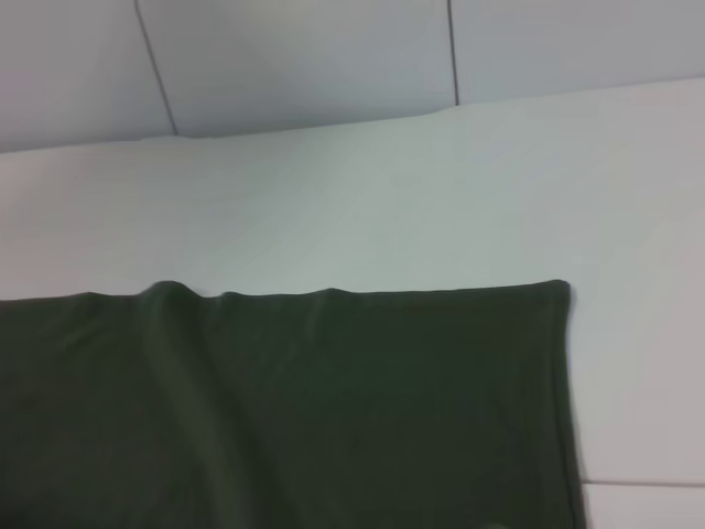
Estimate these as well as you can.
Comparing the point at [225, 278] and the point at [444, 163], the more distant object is the point at [444, 163].
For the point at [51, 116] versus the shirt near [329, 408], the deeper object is the point at [51, 116].
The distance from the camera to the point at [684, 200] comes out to 55.5 cm.
